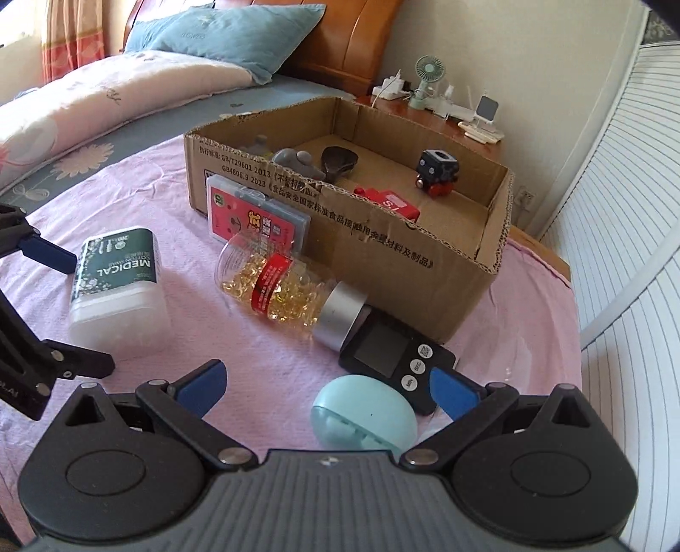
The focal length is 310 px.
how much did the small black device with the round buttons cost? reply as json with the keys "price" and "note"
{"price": null, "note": "can't tell the price from a photo"}
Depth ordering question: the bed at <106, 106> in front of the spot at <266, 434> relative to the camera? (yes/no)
No
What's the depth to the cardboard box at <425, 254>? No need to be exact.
173 mm
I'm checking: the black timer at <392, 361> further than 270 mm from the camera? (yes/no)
No
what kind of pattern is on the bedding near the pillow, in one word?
floral
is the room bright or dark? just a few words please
fairly bright, indoor light
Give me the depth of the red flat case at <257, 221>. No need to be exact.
212 mm
